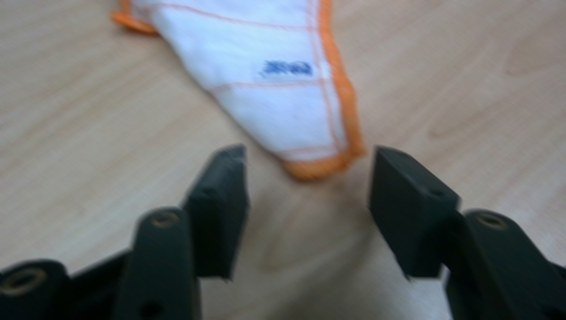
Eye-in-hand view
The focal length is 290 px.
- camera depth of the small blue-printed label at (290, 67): 12.9 cm
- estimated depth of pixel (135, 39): 16.2 cm
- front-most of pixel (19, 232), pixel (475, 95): pixel (19, 232)
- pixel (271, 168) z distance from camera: 12.1 cm
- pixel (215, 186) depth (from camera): 7.4 cm
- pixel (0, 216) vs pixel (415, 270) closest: pixel (415, 270)
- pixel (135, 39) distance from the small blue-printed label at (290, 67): 9.6 cm
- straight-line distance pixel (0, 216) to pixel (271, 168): 10.9 cm
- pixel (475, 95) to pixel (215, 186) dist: 13.0 cm
